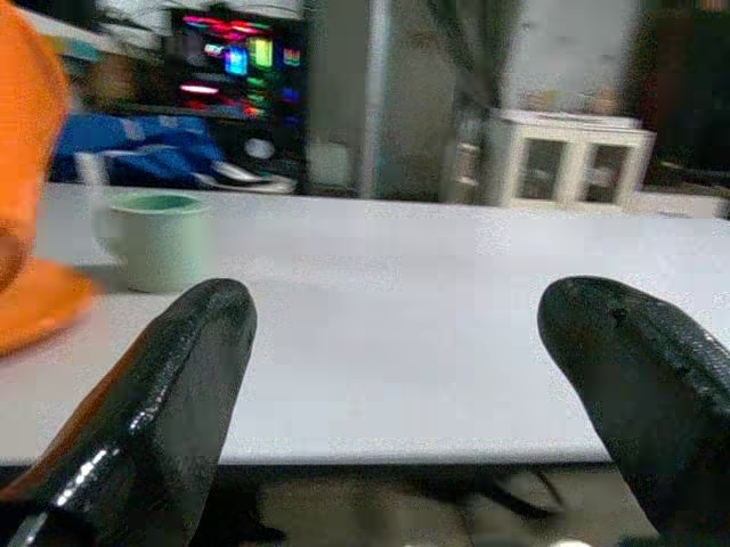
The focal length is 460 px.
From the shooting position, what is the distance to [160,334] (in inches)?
2.78

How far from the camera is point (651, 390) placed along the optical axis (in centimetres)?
6.9

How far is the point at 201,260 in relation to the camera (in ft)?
1.544

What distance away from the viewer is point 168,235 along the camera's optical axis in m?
0.424

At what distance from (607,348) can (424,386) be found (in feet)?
0.830

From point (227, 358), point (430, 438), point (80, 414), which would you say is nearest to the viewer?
point (80, 414)

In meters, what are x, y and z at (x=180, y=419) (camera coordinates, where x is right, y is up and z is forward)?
(-0.026, -0.021, 0.065)

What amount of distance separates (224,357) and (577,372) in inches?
2.68

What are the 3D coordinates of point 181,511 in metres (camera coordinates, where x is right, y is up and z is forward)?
(-0.026, -0.035, 0.066)

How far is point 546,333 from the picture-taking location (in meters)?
0.102

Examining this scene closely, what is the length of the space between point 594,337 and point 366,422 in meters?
0.221

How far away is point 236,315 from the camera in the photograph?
3.59 inches

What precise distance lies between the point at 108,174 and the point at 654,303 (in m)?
0.990

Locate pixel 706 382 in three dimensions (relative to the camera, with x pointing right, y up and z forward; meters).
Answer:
(0.046, -0.015, 0.062)

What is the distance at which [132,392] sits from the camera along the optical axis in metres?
0.060

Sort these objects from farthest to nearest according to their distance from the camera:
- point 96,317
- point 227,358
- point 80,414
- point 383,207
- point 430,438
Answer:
point 383,207
point 96,317
point 430,438
point 227,358
point 80,414

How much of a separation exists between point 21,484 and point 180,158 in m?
0.982

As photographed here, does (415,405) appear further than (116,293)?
No

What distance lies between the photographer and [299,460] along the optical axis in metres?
0.253

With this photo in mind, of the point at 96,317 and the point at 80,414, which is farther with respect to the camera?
the point at 96,317

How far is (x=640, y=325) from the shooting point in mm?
73

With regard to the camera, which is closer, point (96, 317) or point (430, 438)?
point (430, 438)
